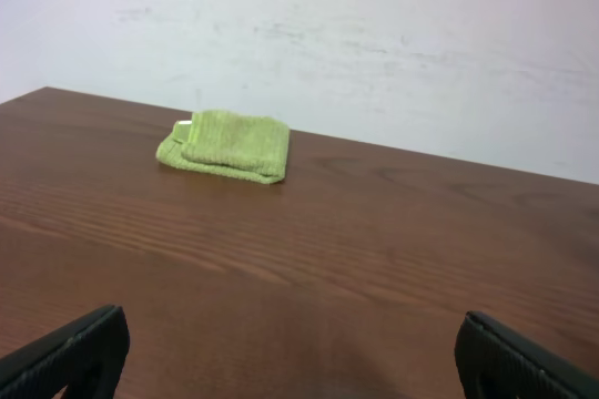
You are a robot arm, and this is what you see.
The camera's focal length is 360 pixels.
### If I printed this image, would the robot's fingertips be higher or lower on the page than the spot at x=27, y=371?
Higher

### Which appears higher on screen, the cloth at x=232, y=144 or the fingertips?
The cloth at x=232, y=144

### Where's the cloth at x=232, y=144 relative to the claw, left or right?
left

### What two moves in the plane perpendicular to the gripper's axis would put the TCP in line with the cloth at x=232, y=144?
Left by 0.078m and down by 0.074m

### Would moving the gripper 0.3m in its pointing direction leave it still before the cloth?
Yes

